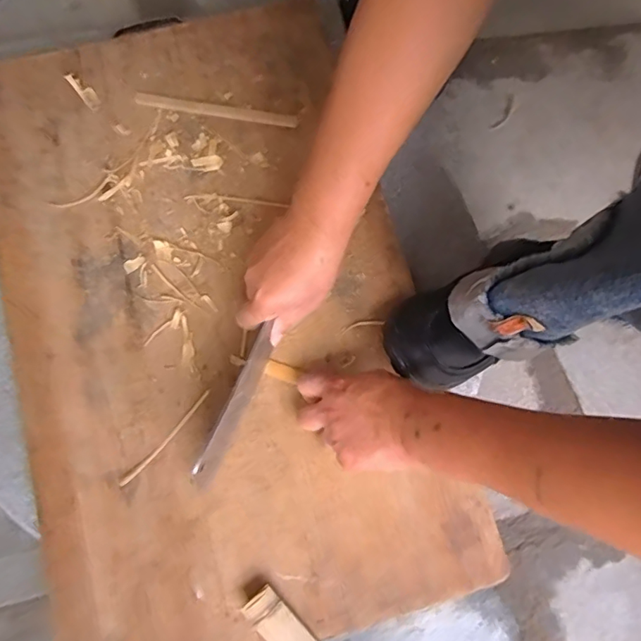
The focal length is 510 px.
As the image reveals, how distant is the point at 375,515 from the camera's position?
47.9 cm

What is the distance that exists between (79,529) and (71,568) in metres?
0.033

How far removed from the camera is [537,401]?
63.2 cm

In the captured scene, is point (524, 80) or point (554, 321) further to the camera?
point (524, 80)

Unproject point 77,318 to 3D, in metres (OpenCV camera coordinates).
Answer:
(-0.248, -0.002, 0.523)

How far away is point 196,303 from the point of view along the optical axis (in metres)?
0.525

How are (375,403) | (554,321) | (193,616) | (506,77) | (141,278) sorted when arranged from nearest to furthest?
(554,321), (375,403), (193,616), (141,278), (506,77)

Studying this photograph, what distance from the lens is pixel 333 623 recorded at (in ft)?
1.521

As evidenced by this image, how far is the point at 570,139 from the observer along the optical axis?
71.9 cm

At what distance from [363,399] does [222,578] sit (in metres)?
0.216

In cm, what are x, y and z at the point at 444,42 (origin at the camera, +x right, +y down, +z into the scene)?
(8.4, -18.7, 34.5)

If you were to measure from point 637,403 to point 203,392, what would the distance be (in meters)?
0.522

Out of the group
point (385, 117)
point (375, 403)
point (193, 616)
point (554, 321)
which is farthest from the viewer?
point (193, 616)

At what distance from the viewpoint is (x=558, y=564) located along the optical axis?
590 millimetres

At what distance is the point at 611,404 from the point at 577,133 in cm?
37.7

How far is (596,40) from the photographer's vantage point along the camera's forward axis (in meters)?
0.756

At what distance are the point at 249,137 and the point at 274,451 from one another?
338 millimetres

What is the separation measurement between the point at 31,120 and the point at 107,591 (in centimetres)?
50.1

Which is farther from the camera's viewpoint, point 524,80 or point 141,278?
point 524,80

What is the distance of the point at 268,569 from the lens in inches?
18.65

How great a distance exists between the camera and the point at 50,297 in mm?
525

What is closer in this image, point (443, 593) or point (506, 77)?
point (443, 593)

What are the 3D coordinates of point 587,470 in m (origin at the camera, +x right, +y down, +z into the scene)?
(0.149, 0.084, 0.286)
